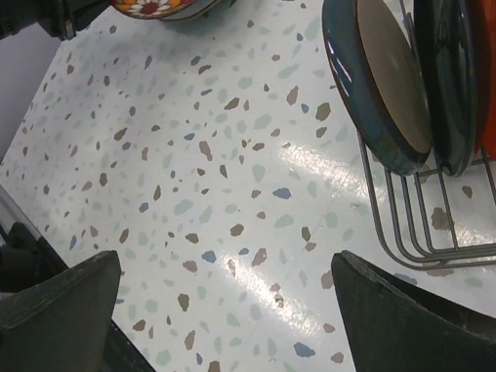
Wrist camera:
Could you estimate how far the dark plate near (x=374, y=68) is from the camera in cm? Number only.
22.0
Would the gripper still be short of the rack near (x=480, y=239) after advancing 11 centimeters in the direction it points? (Y/N)
N
Please report the left/right offset of the dark plate near (x=374, y=68) from the gripper. Measure in cm.
right by 8.6
hmm, the rack near (x=480, y=239)... left of my hand or right?
right
